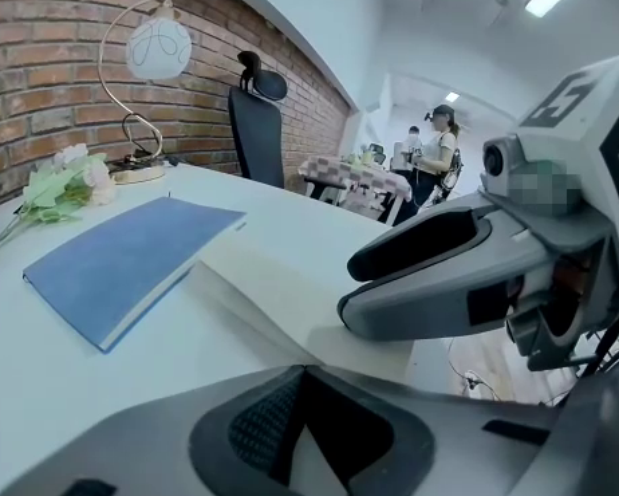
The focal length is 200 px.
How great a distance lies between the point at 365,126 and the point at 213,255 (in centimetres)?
327.9

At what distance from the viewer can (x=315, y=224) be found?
0.312 m

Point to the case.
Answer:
[273, 302]

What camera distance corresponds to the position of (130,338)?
3.57 inches

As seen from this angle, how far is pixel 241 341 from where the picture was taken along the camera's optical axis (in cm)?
11.3

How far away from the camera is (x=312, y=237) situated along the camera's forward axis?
268mm

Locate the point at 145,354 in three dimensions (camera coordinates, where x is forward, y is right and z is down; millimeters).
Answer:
(86, -95, 59)

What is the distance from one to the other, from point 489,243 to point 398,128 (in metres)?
5.270

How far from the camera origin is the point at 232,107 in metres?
0.576

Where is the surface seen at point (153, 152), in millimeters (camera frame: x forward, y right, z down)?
(562, -525, -342)

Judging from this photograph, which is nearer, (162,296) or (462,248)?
(462,248)

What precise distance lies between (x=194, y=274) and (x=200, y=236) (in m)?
0.056

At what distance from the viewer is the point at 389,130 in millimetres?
4231

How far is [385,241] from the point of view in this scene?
144 mm

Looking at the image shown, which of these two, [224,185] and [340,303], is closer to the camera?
[340,303]

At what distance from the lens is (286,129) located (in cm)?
130.2

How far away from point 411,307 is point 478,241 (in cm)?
4.4
